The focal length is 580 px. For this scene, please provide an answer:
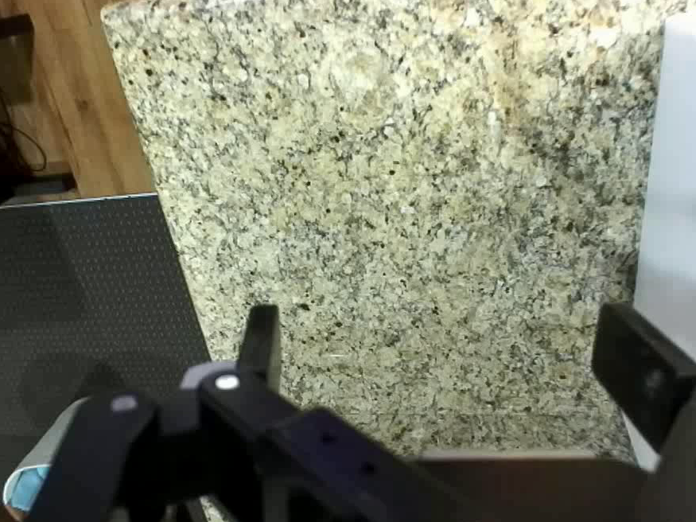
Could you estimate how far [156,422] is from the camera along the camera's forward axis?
0.346 feet

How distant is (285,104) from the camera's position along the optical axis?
525mm

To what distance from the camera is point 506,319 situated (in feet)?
1.954

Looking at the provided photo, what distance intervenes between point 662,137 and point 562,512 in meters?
0.462

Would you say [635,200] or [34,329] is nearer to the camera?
[635,200]

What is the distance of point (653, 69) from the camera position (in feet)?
1.538

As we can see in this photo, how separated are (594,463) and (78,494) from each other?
80mm

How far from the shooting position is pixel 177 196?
586 millimetres

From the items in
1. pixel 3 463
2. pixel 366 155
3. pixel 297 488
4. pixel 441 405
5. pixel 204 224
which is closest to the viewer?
pixel 297 488

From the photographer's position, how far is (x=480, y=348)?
0.617 metres

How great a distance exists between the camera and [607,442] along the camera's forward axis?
649 millimetres

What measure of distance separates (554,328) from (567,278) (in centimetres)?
5.8

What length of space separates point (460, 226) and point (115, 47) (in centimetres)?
35.5

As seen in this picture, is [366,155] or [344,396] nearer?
[366,155]

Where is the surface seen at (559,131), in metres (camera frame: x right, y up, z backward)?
(0.179, 0.110, -0.501)

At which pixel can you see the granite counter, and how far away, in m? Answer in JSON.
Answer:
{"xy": [394, 199], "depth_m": 0.553}

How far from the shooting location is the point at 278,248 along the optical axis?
59.7cm

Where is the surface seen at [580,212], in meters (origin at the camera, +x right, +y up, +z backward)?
(0.209, 0.044, -0.531)
